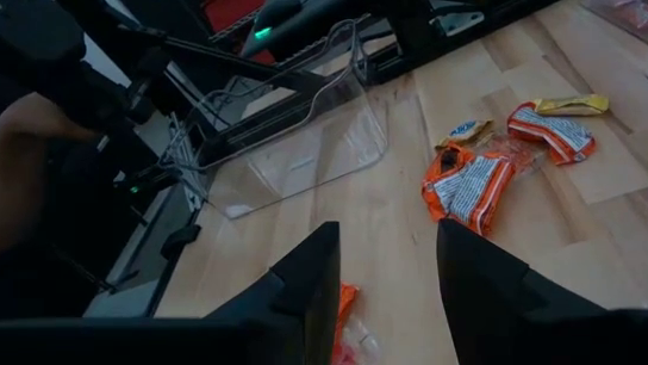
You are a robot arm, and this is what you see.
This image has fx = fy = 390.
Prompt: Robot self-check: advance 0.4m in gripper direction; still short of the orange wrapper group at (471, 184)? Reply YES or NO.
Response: NO

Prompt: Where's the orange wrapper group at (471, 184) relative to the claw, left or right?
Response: right

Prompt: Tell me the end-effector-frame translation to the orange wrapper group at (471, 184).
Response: 0.085m right; 0.056m down; 0.176m forward

